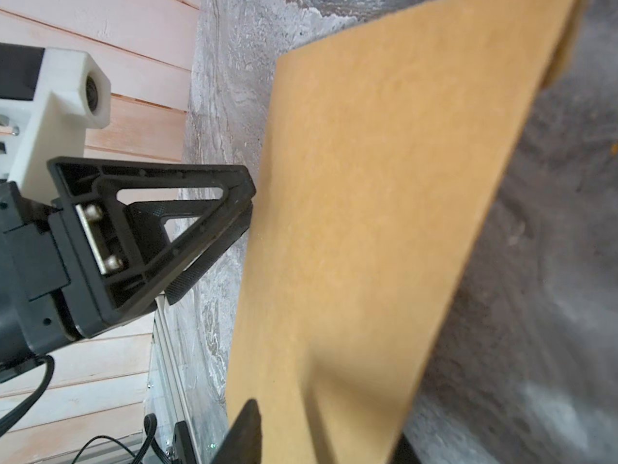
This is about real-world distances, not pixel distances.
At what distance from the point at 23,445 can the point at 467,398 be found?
718 mm

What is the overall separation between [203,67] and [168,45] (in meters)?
0.092

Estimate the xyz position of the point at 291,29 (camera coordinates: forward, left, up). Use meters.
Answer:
(0.188, 0.010, 0.109)

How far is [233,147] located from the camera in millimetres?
265

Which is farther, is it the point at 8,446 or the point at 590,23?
the point at 8,446

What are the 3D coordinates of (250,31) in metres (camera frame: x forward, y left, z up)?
(0.240, 0.043, 0.137)

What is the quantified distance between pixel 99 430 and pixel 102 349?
168mm

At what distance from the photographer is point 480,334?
0.304 feet

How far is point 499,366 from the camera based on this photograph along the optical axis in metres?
0.089

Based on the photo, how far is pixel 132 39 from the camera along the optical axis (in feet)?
1.231

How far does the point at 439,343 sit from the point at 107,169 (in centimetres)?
15.7

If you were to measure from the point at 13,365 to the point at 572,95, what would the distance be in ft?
0.747

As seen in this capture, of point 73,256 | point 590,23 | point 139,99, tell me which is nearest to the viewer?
point 590,23

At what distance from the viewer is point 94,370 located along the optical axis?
1.763ft

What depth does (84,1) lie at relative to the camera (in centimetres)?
34.6

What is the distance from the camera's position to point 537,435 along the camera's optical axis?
0.080 m

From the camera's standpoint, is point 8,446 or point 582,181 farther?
point 8,446

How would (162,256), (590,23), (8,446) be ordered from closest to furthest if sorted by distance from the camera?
1. (590,23)
2. (162,256)
3. (8,446)

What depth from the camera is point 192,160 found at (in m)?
0.373

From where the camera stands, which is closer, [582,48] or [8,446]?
[582,48]

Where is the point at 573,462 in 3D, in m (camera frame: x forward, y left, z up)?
(0.074, -0.062, -0.050)

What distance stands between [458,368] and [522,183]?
0.176 ft

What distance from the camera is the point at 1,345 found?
0.140m
